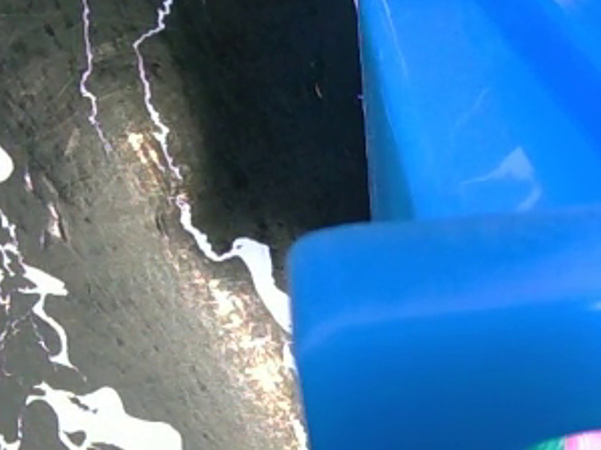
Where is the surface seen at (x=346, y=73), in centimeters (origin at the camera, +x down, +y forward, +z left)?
(-3.3, 18.0, -1.1)

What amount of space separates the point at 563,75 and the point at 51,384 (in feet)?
0.489

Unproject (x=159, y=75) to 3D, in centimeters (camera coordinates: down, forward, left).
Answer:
(-3.1, 17.8, 2.9)

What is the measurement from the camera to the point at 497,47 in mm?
113

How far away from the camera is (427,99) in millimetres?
100

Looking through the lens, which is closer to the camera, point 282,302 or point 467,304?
point 467,304

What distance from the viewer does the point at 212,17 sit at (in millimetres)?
175

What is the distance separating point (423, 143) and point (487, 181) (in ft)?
0.039

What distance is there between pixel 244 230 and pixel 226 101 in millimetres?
30

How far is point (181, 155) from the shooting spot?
18.4cm

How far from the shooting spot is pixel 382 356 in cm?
4.8

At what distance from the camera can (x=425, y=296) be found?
0.049 metres

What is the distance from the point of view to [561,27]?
4.06 inches

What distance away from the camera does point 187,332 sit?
196mm

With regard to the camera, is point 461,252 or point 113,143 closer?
point 461,252

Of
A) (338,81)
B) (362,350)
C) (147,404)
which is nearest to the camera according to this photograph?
(362,350)

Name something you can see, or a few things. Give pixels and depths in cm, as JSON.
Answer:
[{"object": "wall", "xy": [407, 430], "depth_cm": 5.1}]
